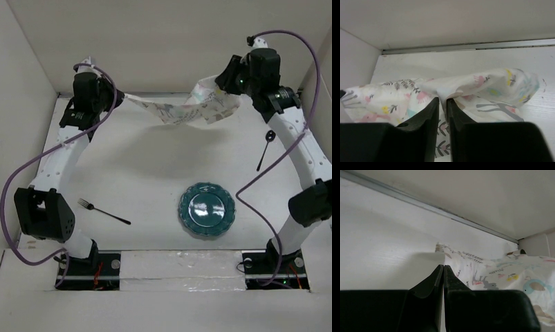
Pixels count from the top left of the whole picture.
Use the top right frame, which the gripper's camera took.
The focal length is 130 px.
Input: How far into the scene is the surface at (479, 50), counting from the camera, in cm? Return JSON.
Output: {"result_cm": 52.8}
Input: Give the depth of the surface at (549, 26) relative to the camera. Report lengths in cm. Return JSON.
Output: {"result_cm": 40.0}
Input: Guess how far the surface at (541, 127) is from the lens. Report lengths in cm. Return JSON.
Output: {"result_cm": 37.6}
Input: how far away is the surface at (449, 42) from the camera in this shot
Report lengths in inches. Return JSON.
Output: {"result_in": 23.7}
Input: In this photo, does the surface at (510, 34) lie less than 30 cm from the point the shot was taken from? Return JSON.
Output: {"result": false}
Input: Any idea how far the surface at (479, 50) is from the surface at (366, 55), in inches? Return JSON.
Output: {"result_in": 24.5}
